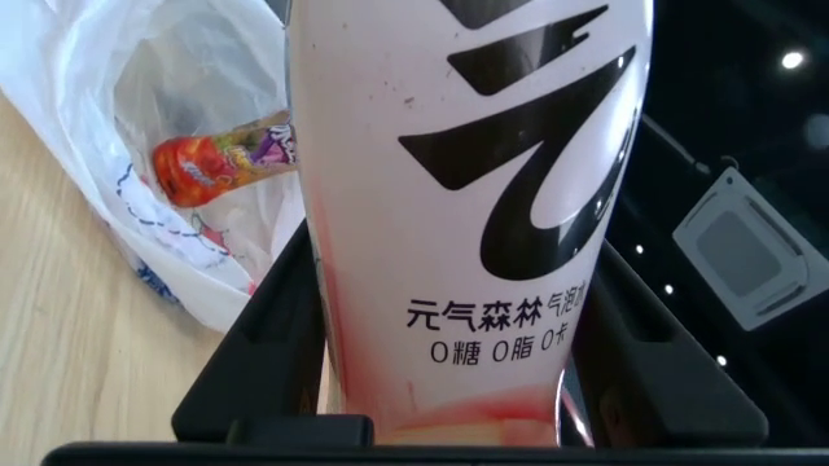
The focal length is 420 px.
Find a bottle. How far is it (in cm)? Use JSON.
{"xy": [468, 97], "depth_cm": 6.1}
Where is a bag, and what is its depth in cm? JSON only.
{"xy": [136, 96], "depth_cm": 37.1}
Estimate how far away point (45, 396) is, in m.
0.19
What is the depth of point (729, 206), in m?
3.00
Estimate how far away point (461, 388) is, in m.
0.08
